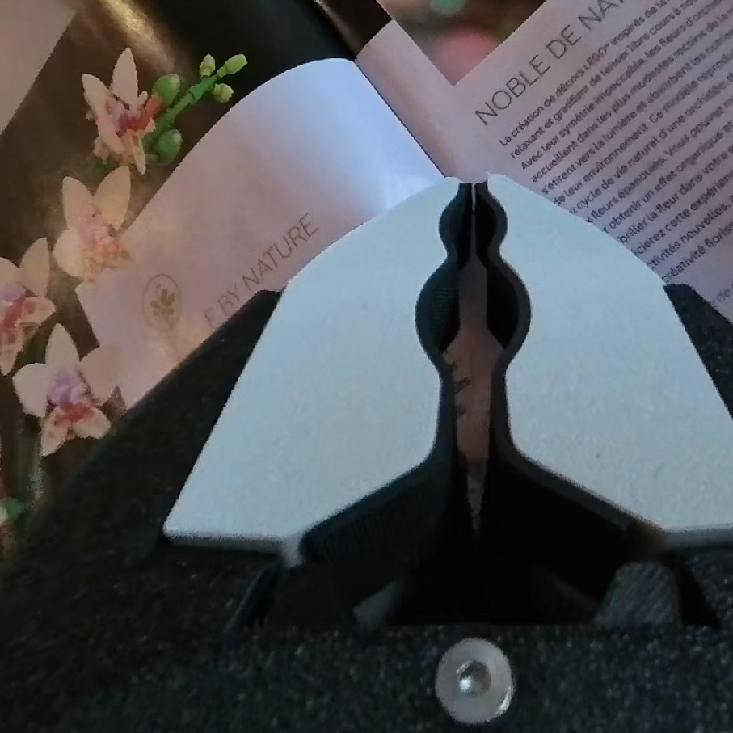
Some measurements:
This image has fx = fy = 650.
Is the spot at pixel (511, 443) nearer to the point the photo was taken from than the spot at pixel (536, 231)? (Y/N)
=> Y
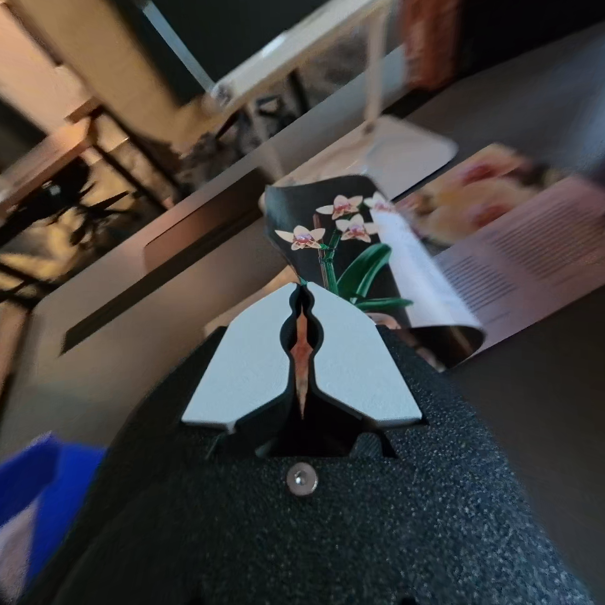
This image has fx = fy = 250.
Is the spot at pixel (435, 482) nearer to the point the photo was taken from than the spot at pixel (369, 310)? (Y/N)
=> Y
